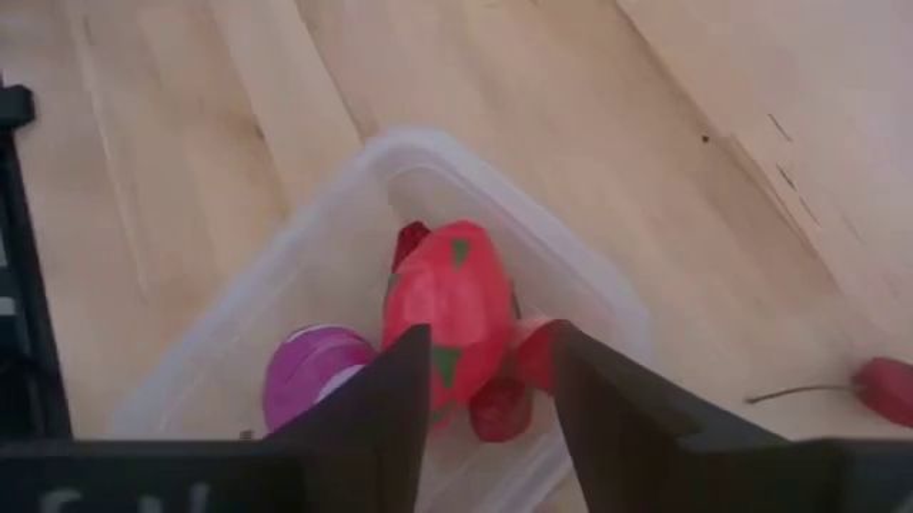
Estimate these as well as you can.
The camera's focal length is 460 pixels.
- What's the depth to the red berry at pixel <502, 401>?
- 16.7 centimetres
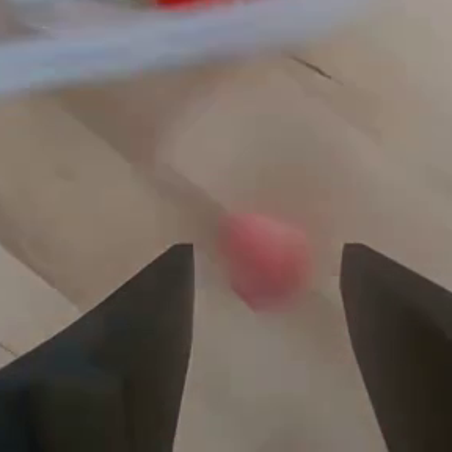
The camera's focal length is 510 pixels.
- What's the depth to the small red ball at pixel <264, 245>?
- 14.8 centimetres
